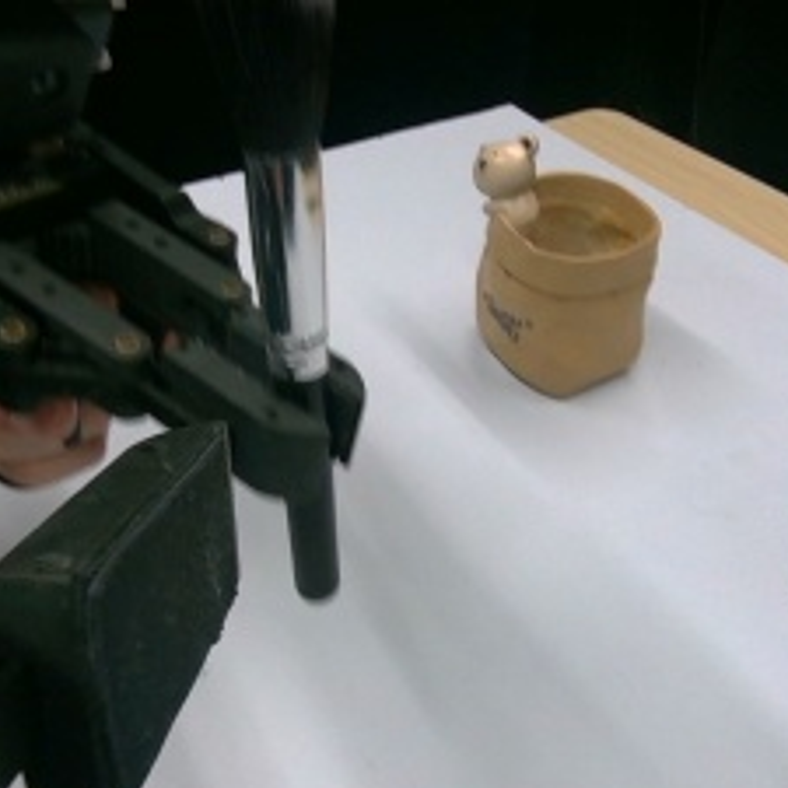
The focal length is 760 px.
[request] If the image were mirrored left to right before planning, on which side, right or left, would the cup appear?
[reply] Left.
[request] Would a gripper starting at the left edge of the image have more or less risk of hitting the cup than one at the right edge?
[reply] Less.
